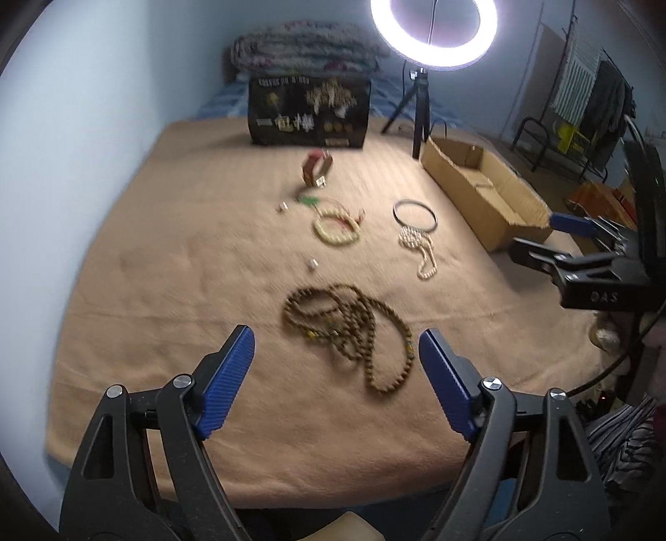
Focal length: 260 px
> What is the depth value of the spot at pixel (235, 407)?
Depth: 0.188 metres.
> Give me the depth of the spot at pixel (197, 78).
It's 0.619 metres away.
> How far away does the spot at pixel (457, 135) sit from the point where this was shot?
Estimated at 0.664 metres.
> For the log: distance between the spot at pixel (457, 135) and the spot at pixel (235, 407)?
0.853 metres or so.
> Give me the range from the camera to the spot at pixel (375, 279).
It's roughly 0.289 metres from the lens.
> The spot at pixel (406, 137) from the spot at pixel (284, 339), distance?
Roughly 0.562 metres.
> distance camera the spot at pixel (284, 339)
The camera is 0.235 metres from the spot at pixel (284, 339).
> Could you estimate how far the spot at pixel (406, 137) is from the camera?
I'd estimate 0.571 metres.
